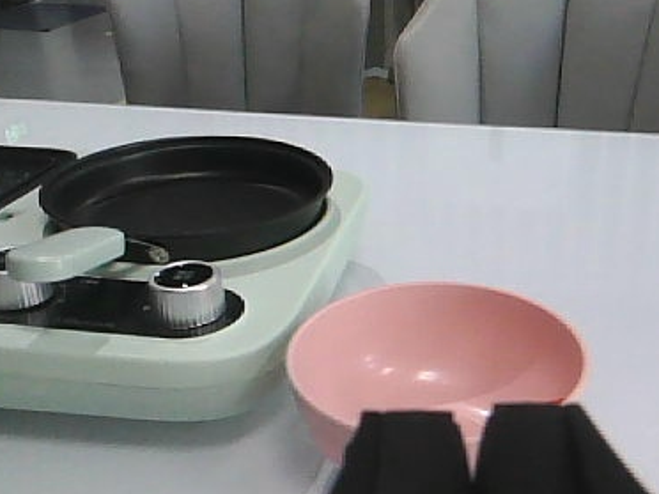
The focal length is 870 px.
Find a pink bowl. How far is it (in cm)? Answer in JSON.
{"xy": [424, 344], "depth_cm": 43.9}
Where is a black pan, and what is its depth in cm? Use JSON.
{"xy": [192, 197], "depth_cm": 55.2}
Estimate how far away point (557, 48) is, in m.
1.349
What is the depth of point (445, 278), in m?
0.585
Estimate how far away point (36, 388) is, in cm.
39.0
